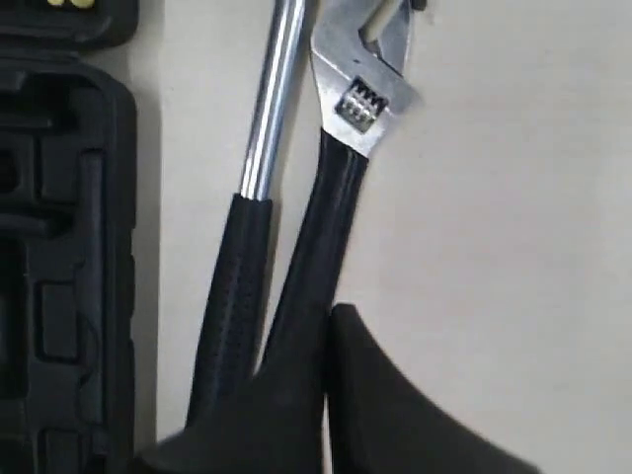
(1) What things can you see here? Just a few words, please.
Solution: Adjustable wrench, metal-shafted tool, black case, gripper
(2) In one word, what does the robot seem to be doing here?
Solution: Reaching
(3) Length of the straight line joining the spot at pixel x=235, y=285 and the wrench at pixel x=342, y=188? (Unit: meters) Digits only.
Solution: 0.062
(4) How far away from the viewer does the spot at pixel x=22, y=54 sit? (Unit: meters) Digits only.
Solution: 0.181
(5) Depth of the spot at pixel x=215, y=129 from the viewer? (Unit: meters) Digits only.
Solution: 0.212
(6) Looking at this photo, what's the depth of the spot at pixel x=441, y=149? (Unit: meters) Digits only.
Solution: 0.208
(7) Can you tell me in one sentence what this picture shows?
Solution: A dark gripper is over a pale surface where an adjustable wrench and a tool with a shiny metal shaft lie side by side, next to a black molded case.
